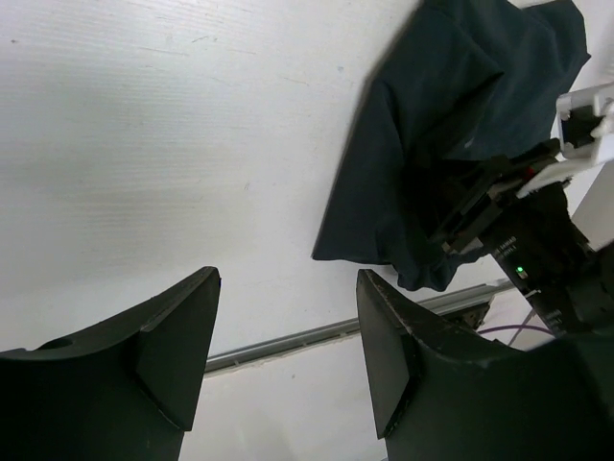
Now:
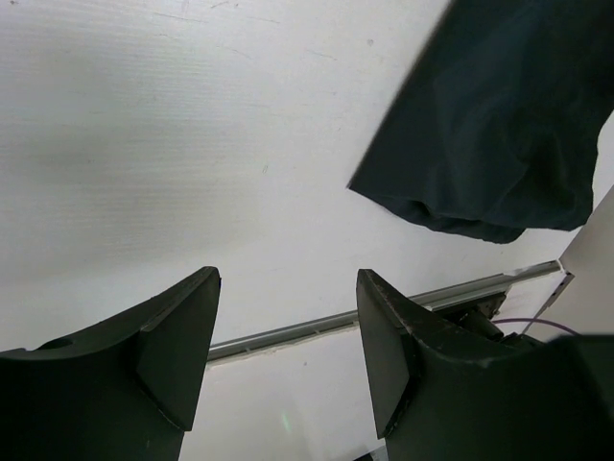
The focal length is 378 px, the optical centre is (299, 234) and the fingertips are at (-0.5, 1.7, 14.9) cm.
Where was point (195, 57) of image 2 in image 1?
[178, 85]
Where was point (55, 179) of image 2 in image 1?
[49, 198]
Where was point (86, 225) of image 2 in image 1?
[79, 240]
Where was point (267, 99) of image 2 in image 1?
[246, 122]
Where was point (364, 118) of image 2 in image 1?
[338, 137]
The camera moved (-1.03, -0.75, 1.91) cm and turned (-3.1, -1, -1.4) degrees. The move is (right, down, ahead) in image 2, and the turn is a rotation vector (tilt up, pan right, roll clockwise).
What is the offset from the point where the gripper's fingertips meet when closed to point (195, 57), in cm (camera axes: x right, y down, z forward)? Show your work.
In image 1: (178, 85)
Lens distortion: small
Corrected for the turn = (178, 85) rotated by (3.1, 1, 1.4) degrees = (186, 59)
Disparity in x = 186 - 195 = -9 px, too small to triangulate
Estimated depth ≈ 22.8 cm
Right of the camera ≈ -6.4 cm
Down from the camera ≈ -10.8 cm
From the fingertips = (right, down, depth) - fingertips = (-6.4, -10.8, 22.8) - (-0.5, 1.7, 14.9) = (-5.9, -12.5, 7.9) cm
Between the fingers? no
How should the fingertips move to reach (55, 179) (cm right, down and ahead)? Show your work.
In image 1: (49, 198)
Lens distortion: small
Corrected for the turn = (49, 198) rotated by (3.1, 1, 1.4) degrees = (58, 172)
Disparity in y = 172 - 179 = -7 px, too small to triangulate
Estimated depth ≈ 23.3 cm
Right of the camera ≈ -15.3 cm
Down from the camera ≈ -3.4 cm
From the fingertips = (right, down, depth) - fingertips = (-15.3, -3.4, 23.3) - (-0.5, 1.7, 14.9) = (-14.8, -5.1, 8.4) cm
Between the fingers? no
